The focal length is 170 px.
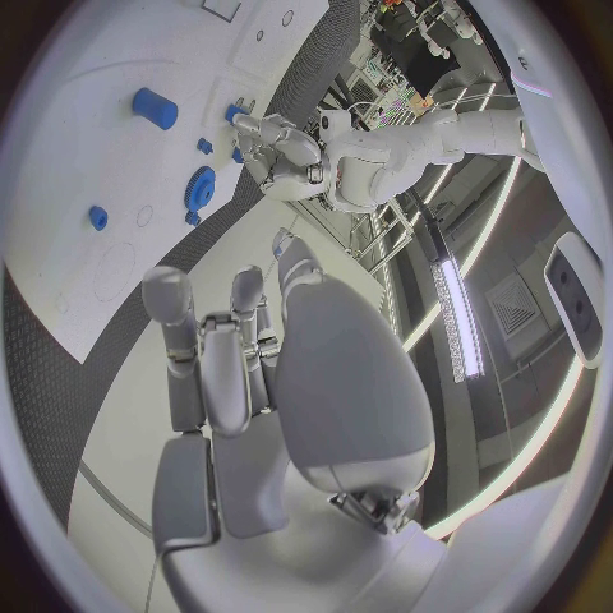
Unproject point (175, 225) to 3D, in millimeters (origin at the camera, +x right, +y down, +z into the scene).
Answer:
(-201, -105, 223)

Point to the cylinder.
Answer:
[153, 107]

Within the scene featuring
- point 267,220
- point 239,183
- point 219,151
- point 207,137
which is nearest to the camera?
point 207,137

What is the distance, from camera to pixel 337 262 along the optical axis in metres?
1.232

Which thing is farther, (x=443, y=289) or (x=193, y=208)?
(x=443, y=289)

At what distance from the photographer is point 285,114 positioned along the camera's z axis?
0.330m

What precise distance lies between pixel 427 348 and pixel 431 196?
1.990 meters

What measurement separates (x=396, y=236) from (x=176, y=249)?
3665 millimetres

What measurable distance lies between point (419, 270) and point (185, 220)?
298.2cm

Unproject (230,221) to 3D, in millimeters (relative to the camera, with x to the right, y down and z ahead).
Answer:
(-224, -218, 499)

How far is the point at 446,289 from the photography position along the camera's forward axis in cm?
52.8

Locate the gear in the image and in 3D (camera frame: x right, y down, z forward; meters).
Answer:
(198, 188), at (-0.155, -0.144, 0.211)

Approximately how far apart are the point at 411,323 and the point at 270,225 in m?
2.312

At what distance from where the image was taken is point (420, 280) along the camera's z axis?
2.306 metres

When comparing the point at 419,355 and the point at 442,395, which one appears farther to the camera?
the point at 419,355

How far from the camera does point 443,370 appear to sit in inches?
72.33

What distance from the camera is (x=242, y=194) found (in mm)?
453

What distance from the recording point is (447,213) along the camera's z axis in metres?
2.726

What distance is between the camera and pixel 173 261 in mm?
286
